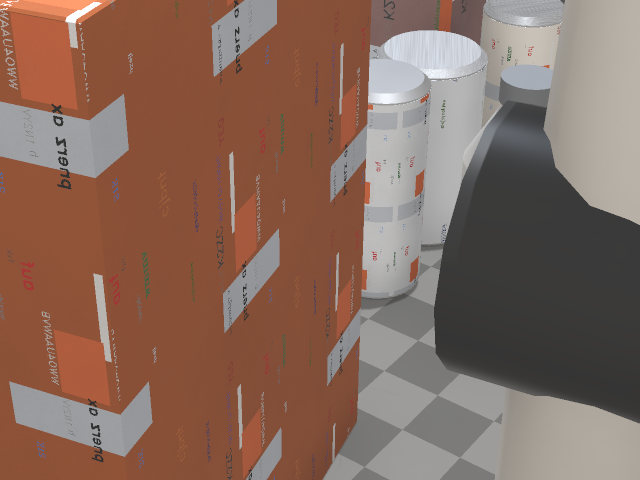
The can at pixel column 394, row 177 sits 66 centimetres from the camera.
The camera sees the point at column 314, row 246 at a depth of 49 centimetres.
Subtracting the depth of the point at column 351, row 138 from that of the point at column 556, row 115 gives -14 centimetres.
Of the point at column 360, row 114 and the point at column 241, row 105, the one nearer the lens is the point at column 241, row 105.
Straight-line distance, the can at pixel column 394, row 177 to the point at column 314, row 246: 17 centimetres.
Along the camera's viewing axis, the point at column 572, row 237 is 35 centimetres out.
